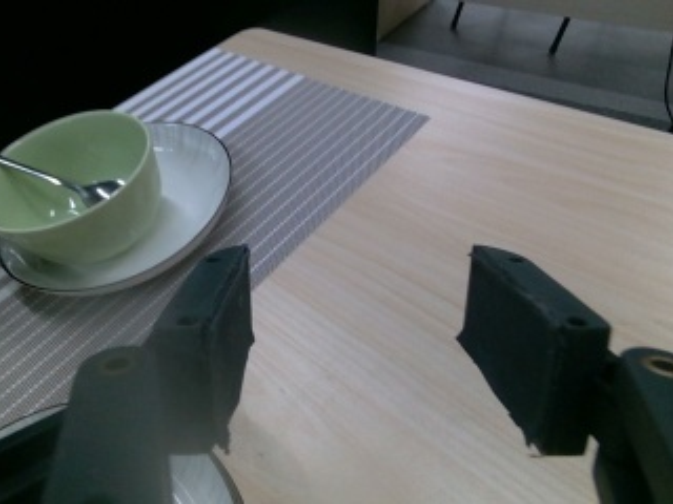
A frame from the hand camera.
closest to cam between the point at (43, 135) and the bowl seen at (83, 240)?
the bowl seen at (83, 240)
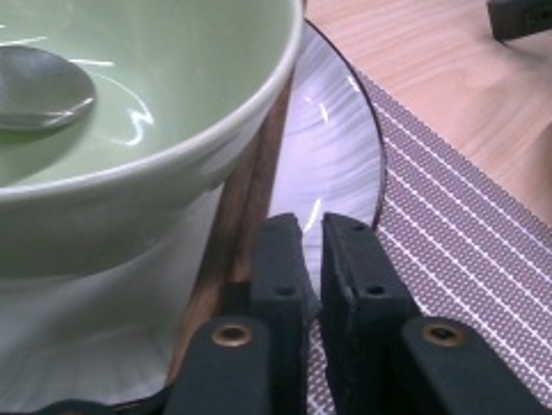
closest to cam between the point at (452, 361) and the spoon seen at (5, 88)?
the point at (452, 361)
